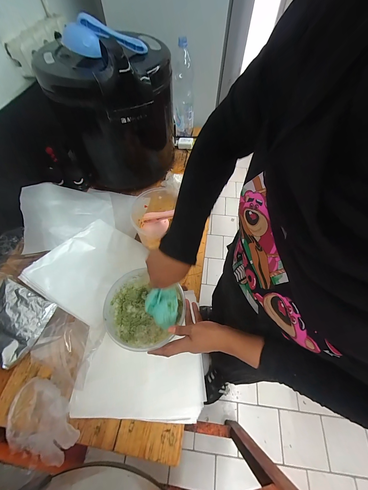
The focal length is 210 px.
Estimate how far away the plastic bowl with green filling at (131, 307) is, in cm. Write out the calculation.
Opposite edges: (144, 268), (144, 352)
Actual span ≈ 19.9 cm
Span in the image = 352 − 268 = 84 px
Distance from the camera = focal length × actual span ÷ span in the image = 210 × 19.9 ÷ 84 = 49.8 cm
